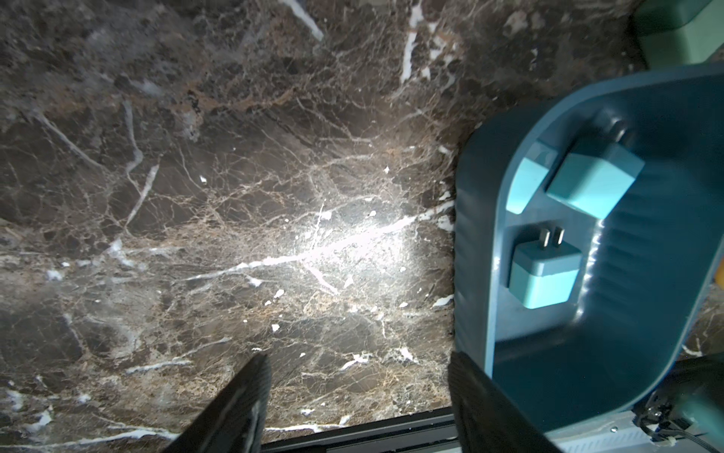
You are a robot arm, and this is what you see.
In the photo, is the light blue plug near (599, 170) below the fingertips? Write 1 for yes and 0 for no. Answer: 0
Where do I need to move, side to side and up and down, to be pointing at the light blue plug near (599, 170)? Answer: 0.164 m to the right, 0.039 m up
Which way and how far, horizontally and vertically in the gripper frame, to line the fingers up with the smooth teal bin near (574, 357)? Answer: 0.209 m to the right, 0.132 m down
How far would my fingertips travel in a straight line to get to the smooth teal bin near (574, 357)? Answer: 0.266 m
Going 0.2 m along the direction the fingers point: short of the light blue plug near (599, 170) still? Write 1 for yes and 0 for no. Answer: 0
